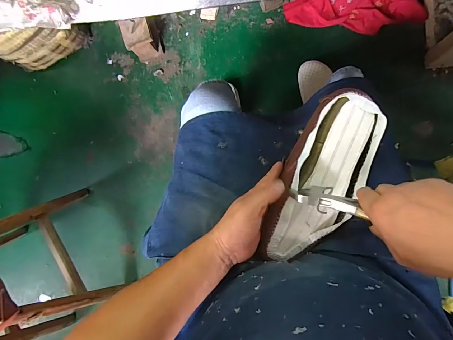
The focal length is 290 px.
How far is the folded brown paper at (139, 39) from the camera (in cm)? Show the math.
Opposite edges: (135, 18), (148, 61)
Physical size ≈ 15.8 cm
Apparent size = √((148 − 135)² + (61 − 18)²) = 45 px
Depth = focal length × physical size / apparent size = 290 × 15.8 / 45 = 101.8 cm
